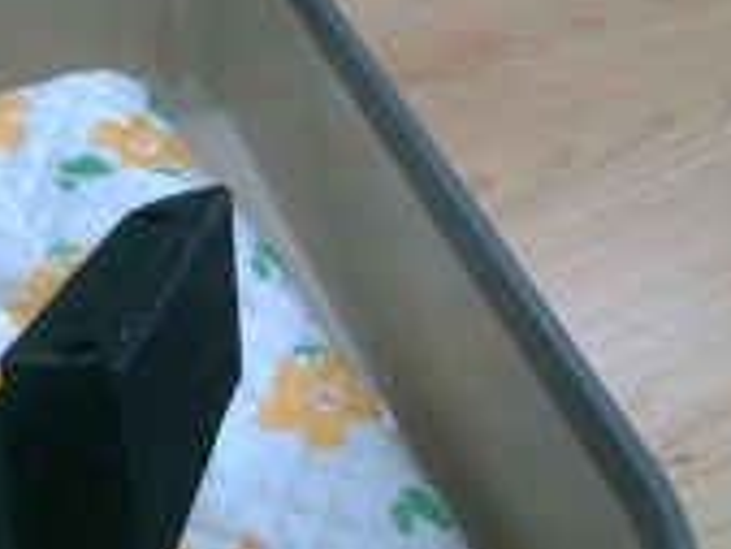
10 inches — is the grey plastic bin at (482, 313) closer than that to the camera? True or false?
True.
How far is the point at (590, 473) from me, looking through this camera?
7.1 inches.
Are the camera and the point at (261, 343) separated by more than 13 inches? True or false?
False.
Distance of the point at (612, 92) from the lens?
14.1 inches.
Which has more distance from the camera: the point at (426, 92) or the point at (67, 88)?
The point at (426, 92).
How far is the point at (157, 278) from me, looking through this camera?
3.3 inches.
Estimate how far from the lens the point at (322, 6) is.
9.2 inches.
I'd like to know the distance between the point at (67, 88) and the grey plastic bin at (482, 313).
5.7 inches.
